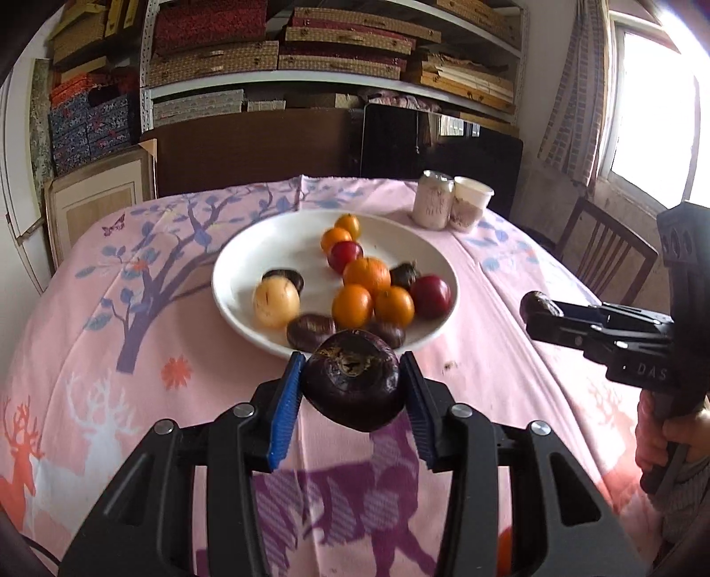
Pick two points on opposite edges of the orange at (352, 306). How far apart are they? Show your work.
True size ≈ 3.5 cm
Edge pixels: (331, 306), (372, 306)
Size in the image = 372 - 331 = 41 px
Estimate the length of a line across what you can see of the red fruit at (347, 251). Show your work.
True size ≈ 3.9 cm
Edge pixels: (330, 266), (357, 243)
Size in the image = √((357 - 330)² + (266 - 243)²) = 35 px
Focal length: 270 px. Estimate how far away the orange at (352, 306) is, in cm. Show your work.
Depth = focal length · true size / size in the image = 270 · 3.5 / 41 = 23.0 cm
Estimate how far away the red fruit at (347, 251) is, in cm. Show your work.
Depth = focal length · true size / size in the image = 270 · 3.9 / 35 = 30.1 cm
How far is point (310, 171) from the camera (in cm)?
107.1
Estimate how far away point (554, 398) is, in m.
0.20
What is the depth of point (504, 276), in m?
0.35
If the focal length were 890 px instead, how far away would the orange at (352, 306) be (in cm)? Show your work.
Depth = focal length · true size / size in the image = 890 · 3.5 / 41 = 76.0 cm
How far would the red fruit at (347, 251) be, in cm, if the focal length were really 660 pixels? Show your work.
Depth = focal length · true size / size in the image = 660 · 3.9 / 35 = 73.5 cm
